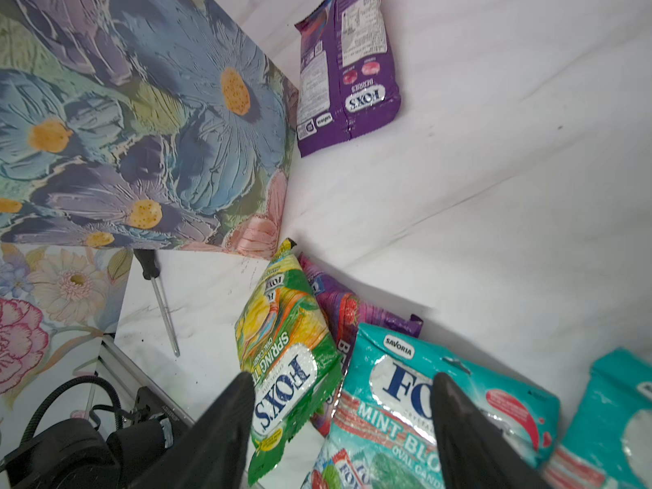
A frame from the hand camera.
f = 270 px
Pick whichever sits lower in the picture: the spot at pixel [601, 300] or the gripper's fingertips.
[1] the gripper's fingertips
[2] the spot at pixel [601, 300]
1
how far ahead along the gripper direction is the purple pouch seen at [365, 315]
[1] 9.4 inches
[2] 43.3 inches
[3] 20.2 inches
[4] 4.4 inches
4
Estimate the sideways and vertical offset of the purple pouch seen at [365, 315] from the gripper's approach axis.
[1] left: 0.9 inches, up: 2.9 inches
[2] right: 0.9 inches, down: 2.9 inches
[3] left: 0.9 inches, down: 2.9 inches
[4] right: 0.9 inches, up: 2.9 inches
2
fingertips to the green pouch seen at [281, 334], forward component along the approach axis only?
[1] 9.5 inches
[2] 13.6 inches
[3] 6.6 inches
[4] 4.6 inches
4
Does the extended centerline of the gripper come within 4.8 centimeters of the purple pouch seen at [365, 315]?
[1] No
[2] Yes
1
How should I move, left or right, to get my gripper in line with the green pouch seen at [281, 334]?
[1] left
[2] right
1
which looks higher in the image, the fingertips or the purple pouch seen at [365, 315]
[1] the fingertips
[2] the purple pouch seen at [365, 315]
2
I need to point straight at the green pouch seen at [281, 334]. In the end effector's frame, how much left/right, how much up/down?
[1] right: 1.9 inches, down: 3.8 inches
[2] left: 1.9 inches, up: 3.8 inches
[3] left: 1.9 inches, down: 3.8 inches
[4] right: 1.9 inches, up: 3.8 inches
3
